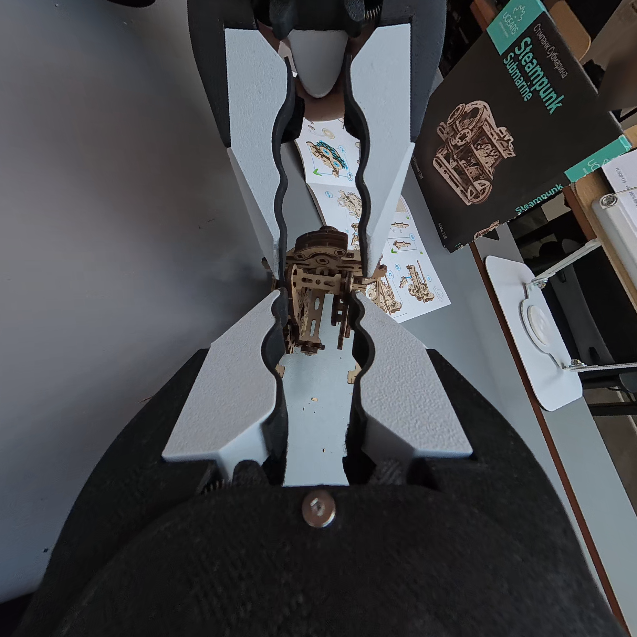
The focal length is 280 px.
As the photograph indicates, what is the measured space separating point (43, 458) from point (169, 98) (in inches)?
9.64

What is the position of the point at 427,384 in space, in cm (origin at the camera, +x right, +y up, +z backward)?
(3.2, -1.9, -8.0)

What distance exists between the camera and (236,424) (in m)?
0.070

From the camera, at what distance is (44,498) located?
0.116 meters

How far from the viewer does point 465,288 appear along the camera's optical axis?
35.0cm

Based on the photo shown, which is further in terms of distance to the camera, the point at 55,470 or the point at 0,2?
the point at 0,2

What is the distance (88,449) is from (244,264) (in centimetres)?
13.1

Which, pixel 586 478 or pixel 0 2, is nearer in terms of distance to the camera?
pixel 0 2

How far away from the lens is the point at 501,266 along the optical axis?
1.387ft

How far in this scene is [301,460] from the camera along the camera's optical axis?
17.4cm

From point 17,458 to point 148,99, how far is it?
233 millimetres

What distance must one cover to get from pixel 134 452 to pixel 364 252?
0.118 m

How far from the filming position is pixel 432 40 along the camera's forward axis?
10.7 centimetres

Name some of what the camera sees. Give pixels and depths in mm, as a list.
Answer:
- black kit box [511, 128]: 280 mm
- instruction sheet [404, 263]: 297 mm
- model [314, 281]: 151 mm

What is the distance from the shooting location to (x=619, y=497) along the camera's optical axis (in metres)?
0.377

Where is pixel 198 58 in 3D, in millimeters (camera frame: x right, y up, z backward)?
(-47, 104, -110)

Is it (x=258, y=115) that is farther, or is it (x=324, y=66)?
(x=324, y=66)

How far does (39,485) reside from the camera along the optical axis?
11.7 cm
